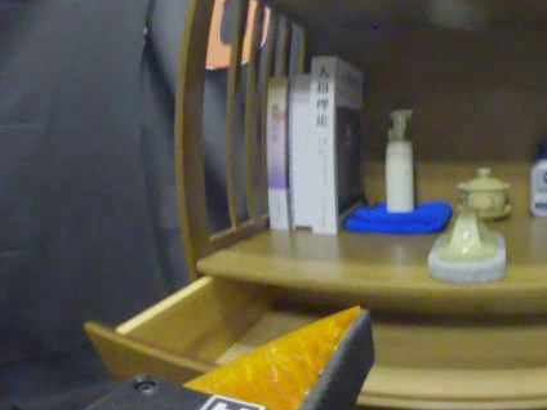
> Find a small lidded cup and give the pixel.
(485, 192)
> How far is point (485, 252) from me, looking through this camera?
341 mm
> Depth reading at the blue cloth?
555 mm
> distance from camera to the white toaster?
There isn't a white toaster in this view.
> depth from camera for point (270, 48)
591 mm
